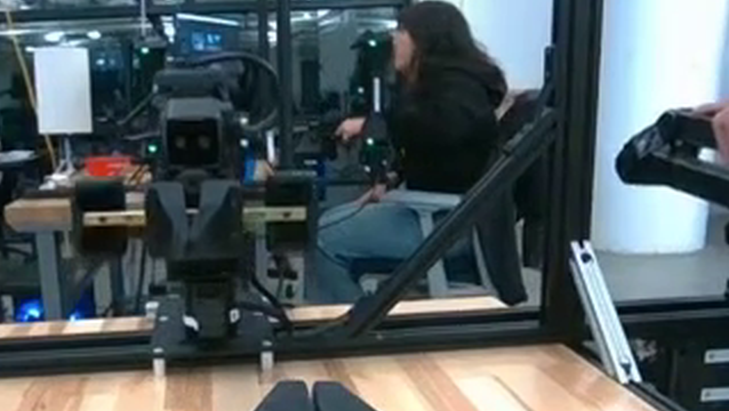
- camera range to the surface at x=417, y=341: 0.77 m
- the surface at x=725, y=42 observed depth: 4.03 m
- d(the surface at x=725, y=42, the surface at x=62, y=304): 3.47 m
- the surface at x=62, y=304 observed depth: 1.94 m
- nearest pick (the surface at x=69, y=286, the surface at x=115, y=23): The surface at x=69, y=286
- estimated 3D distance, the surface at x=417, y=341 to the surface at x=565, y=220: 0.19 m
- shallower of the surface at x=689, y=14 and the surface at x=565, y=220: The surface at x=565, y=220
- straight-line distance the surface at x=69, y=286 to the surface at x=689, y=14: 3.19 m
